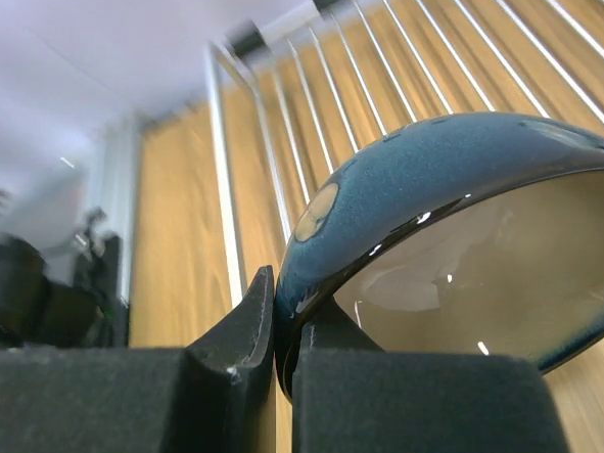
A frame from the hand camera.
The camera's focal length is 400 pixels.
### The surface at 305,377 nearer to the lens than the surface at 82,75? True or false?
True

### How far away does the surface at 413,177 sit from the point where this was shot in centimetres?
Maybe 8.9 centimetres.

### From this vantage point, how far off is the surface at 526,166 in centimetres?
About 8.1 centimetres.

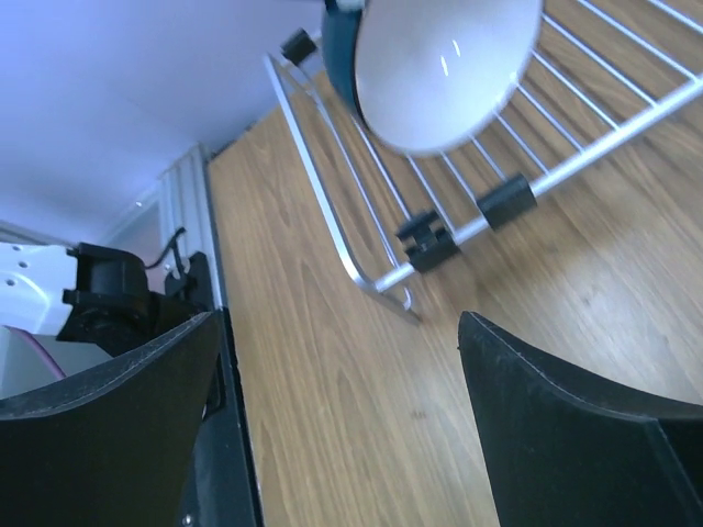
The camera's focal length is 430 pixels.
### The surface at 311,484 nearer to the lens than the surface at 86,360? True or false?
True

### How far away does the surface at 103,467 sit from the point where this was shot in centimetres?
Maybe 8.1 centimetres.

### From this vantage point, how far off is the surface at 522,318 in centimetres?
About 30.2 centimetres.

